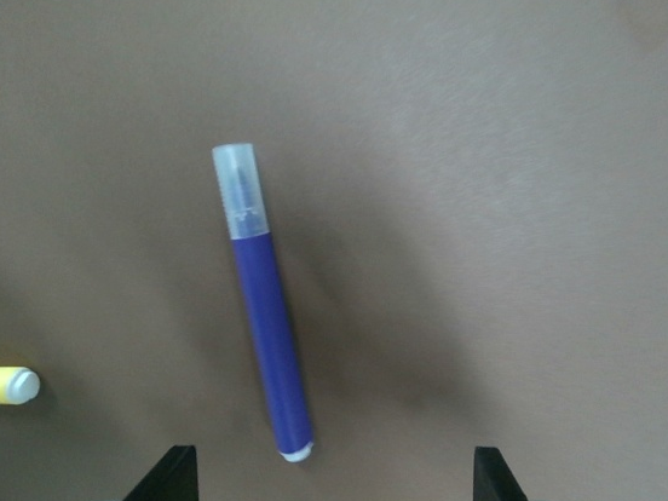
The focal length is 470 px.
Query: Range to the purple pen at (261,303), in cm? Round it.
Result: It's about 19 cm away.
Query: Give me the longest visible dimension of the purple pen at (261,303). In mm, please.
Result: 137 mm or so.
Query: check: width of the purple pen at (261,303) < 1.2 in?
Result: yep
